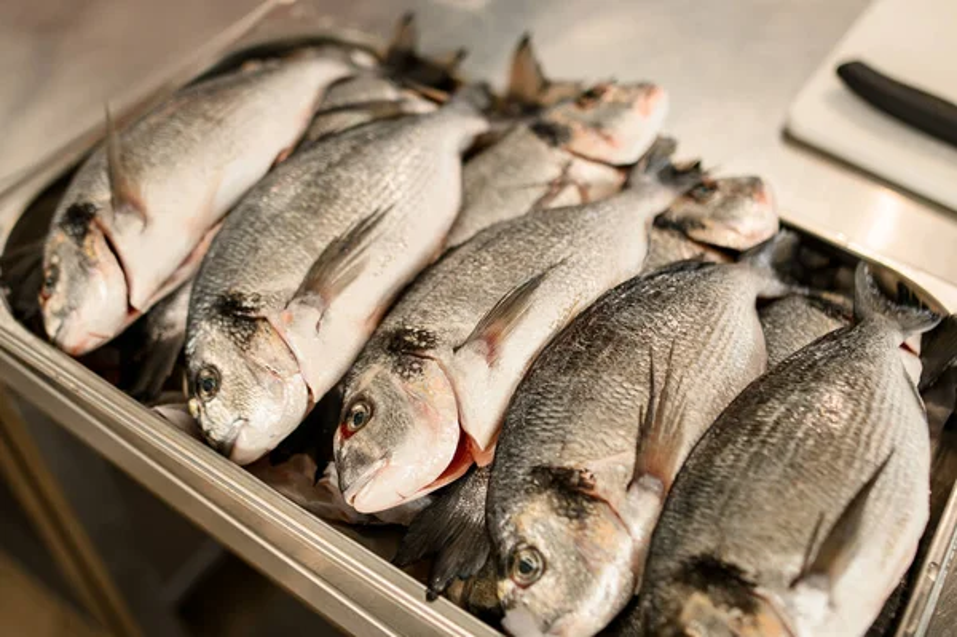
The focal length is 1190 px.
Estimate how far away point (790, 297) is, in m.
0.723
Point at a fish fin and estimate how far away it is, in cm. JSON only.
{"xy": [659, 427], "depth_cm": 60.7}
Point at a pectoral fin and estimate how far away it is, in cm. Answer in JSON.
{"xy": [839, 537], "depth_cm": 54.6}
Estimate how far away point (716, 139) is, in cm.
94.4
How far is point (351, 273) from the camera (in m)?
0.712
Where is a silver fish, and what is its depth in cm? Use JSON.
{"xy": [482, 336], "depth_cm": 66.0}
